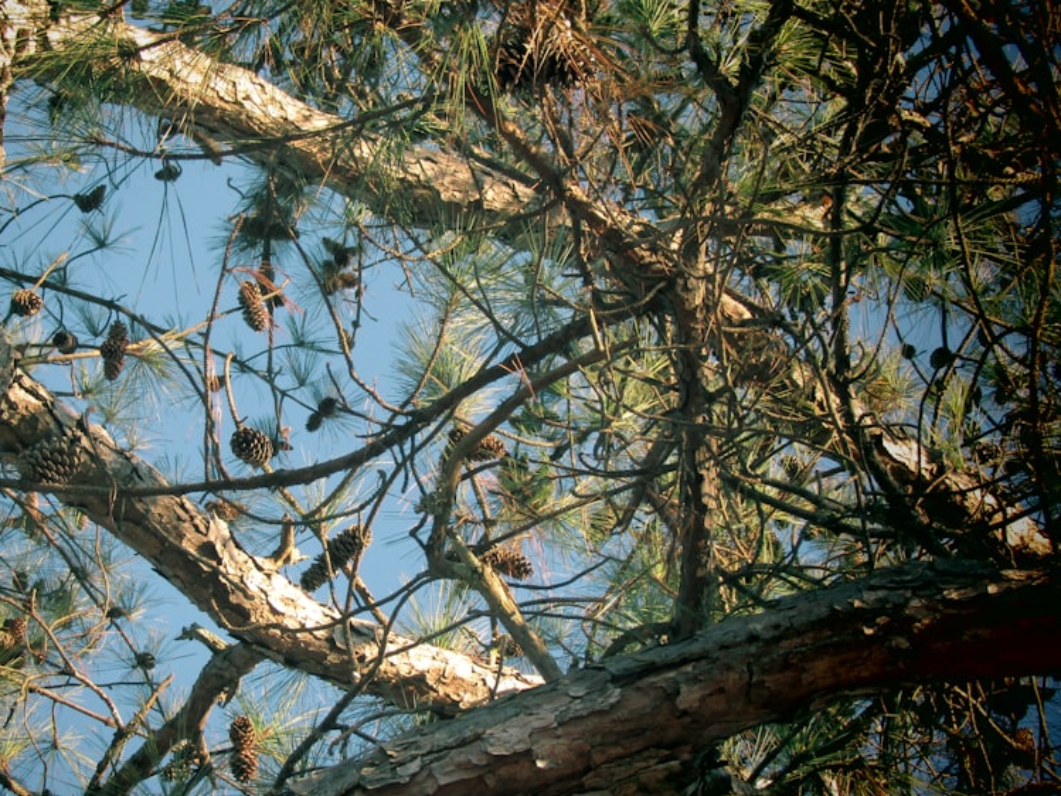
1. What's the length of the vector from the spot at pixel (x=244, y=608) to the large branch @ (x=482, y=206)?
About 89 cm
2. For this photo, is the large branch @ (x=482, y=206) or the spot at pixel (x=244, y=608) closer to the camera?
The large branch @ (x=482, y=206)
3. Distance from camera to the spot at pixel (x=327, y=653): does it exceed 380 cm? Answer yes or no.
No
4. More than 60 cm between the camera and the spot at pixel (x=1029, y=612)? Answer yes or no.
Yes
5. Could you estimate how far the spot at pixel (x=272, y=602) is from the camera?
About 237 cm
